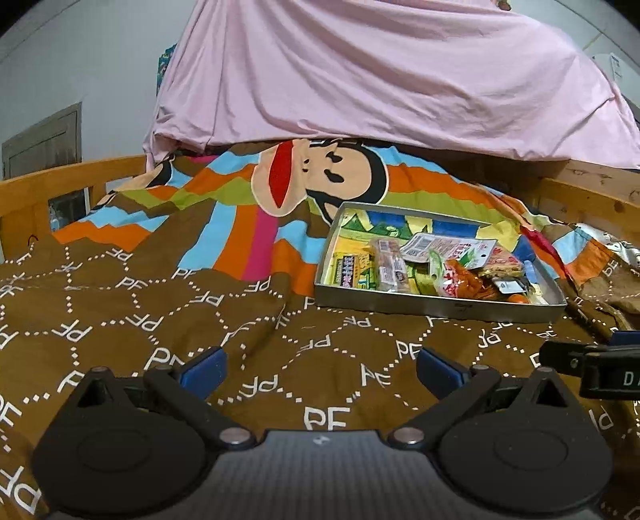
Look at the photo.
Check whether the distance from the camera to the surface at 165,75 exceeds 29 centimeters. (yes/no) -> Yes.
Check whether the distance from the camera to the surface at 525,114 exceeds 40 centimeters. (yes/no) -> Yes.
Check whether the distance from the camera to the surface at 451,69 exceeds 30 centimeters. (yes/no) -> Yes.
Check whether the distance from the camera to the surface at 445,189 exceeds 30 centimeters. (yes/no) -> Yes.
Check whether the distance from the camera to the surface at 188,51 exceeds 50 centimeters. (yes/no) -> Yes.
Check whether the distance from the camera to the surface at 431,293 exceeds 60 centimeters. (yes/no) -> No.
